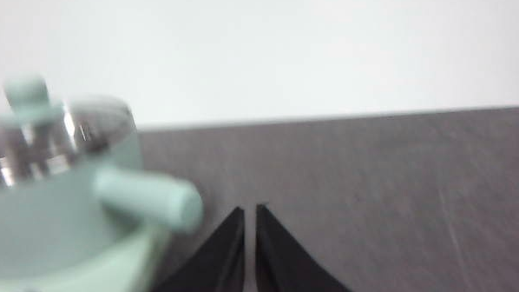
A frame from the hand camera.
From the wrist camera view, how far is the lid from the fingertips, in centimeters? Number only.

29.3

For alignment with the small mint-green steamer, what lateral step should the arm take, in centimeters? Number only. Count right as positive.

-13.7

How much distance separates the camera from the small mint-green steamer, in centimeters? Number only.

28.3

